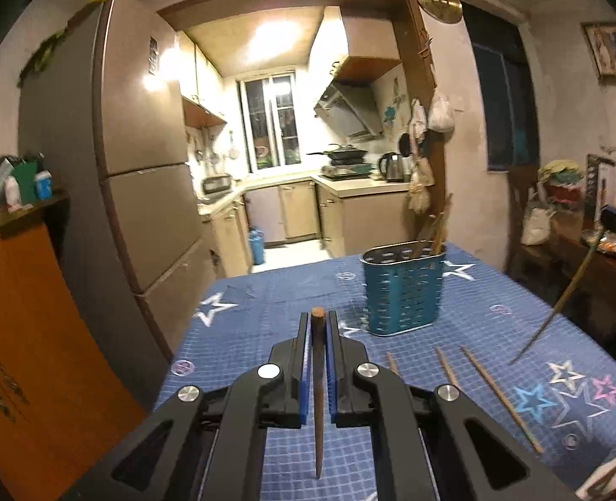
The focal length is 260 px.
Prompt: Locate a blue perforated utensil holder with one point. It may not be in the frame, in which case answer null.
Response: (403, 290)

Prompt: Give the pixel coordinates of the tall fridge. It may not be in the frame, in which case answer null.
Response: (144, 170)

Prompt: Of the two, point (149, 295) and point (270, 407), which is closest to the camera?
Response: point (270, 407)

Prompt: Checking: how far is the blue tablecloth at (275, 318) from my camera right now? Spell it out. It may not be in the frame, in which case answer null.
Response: twenty-one inches

